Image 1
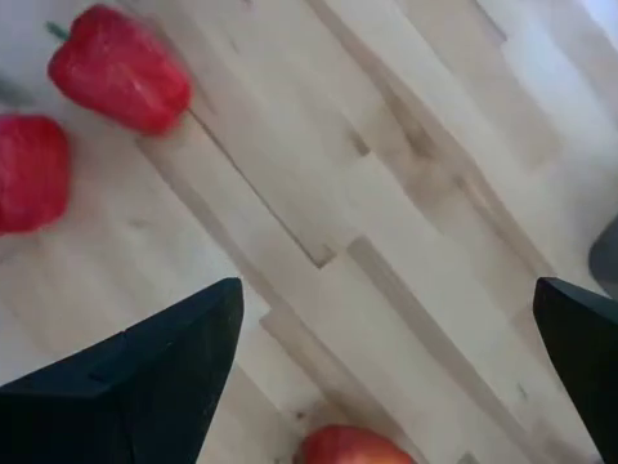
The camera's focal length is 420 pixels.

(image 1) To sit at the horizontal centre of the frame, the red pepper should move right.
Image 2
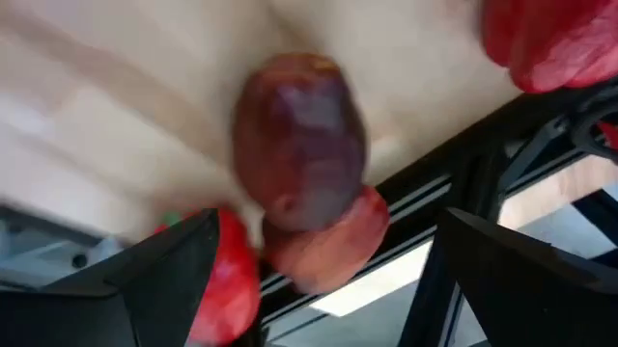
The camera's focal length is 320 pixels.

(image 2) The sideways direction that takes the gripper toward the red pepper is right.
